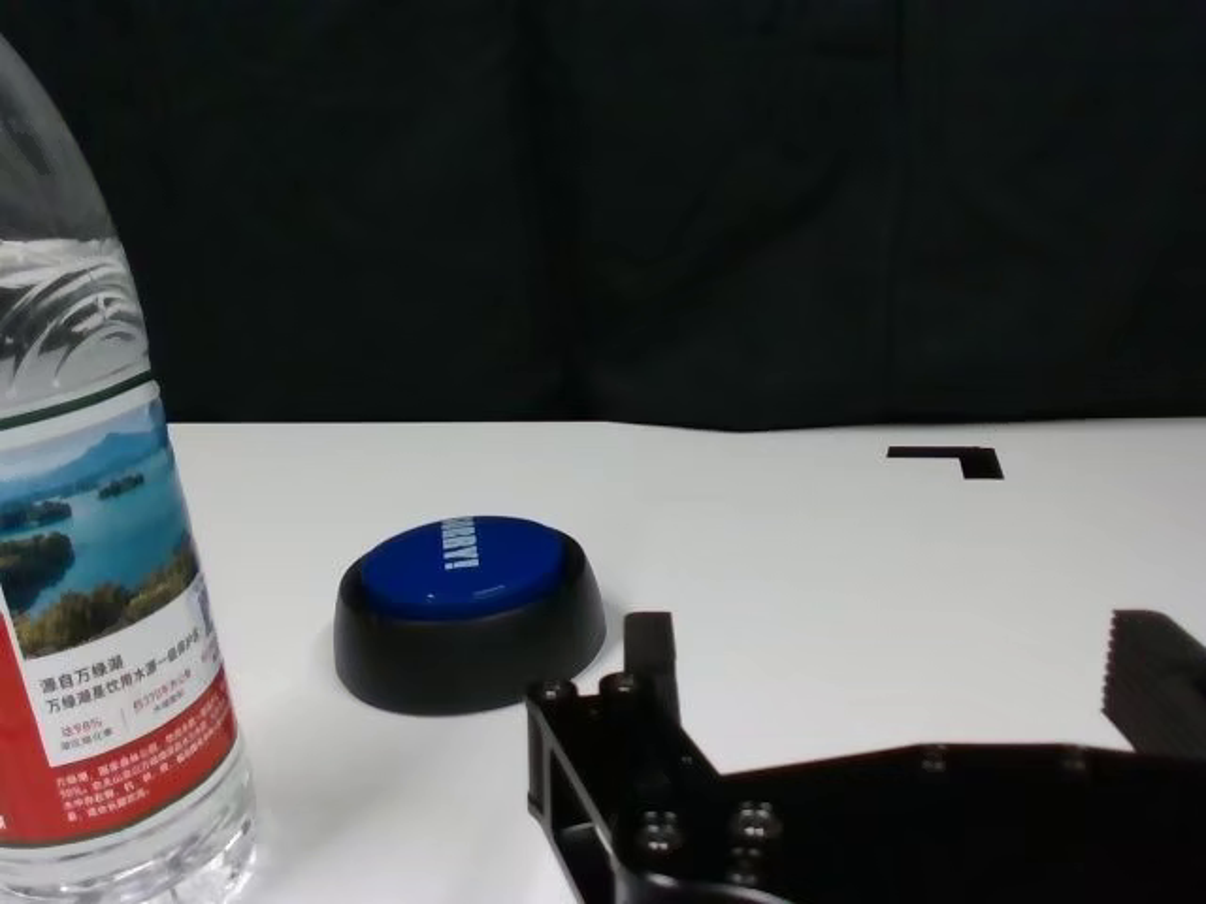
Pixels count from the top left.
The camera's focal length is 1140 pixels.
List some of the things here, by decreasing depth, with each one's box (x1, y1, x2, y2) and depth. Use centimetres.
blue push button: [360, 516, 565, 622], 34.5 cm
plastic water bottle: [0, 38, 254, 904], 23.6 cm

